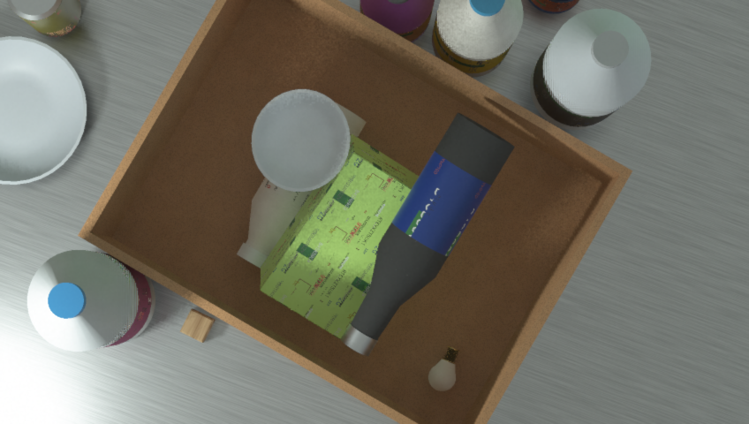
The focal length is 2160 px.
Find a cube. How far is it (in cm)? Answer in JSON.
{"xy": [197, 325], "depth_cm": 207.7}
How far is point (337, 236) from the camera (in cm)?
198.7
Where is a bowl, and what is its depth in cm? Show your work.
Position in the image: (300, 140)
Endpoints: (300, 89), (300, 191)
Size in pixels = 191 - 89 = 102 px
Real size ≈ 9.4 cm
Distance = focal length × real size / size in pixels = 2160 × 9.4 / 102 = 199.1 cm
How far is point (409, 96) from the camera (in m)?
2.108
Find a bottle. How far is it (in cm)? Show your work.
Position in the image: (590, 69)
Endpoints: (555, 35), (624, 105)
Size in pixels = √((624 - 555)² + (105 - 35)²) = 98 px
Real size ≈ 8.5 cm
Distance = focal length × real size / size in pixels = 2160 × 8.5 / 98 = 187.3 cm
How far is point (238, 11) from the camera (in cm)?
206.4
